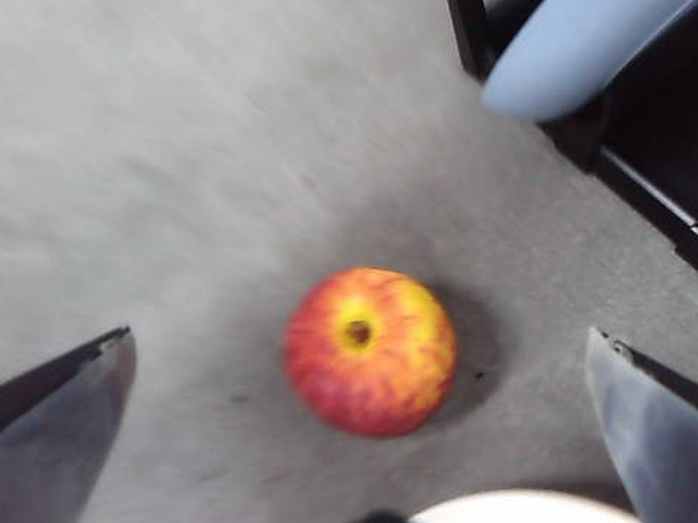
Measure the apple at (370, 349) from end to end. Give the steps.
Real span ≈ 7.1 cm
Opposite edges: (311, 290), (432, 412)
Apparent span = √((432 − 311)² + (412 − 290)²) = 172 px
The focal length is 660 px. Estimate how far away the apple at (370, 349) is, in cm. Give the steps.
Depth = focal length × real span ÷ apparent span = 660 × 7.1 ÷ 172 = 27.2 cm
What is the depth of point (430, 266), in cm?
33.3
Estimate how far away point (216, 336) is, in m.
0.348
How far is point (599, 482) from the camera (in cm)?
27.7
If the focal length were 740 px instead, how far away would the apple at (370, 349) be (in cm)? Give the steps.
Depth = focal length × real span ÷ apparent span = 740 × 7.1 ÷ 172 = 30.5 cm
